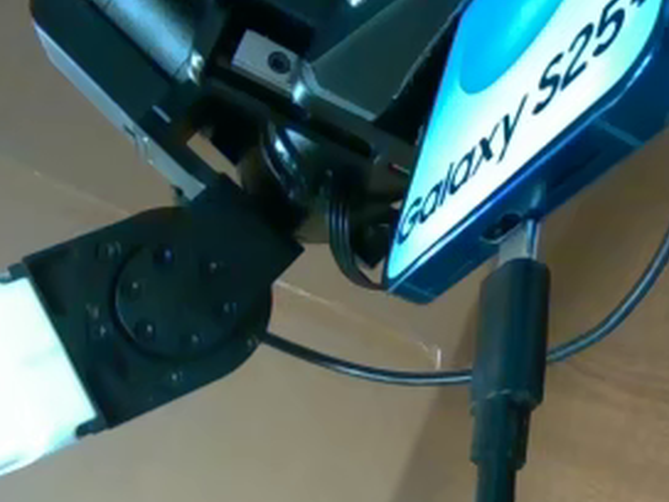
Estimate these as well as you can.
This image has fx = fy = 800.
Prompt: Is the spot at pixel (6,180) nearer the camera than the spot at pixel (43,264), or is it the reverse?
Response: It's the spot at pixel (43,264).

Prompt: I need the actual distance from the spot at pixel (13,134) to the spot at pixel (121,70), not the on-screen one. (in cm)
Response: Roughly 60.6 centimetres.

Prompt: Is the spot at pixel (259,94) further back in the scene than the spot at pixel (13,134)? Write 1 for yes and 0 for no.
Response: 0

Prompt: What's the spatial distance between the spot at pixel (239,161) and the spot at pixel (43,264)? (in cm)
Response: It's about 7.3 centimetres.

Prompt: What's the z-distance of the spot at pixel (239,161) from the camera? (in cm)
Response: Somewhere near 29.5 centimetres.

